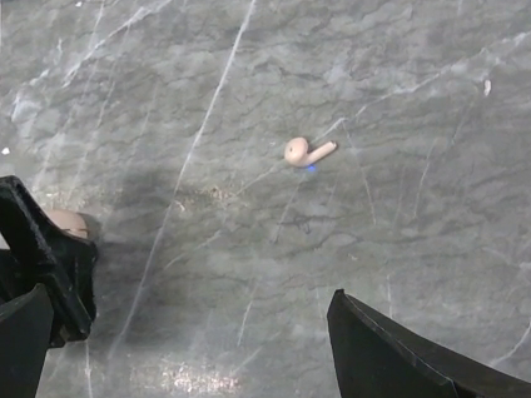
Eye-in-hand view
How far away along the pointing direction is the white earbud @ (x=297, y=152) from the gripper fingertips?
159 millimetres

Which way should the end effector shift to line up with the white earbud @ (x=297, y=152), left or right?
right

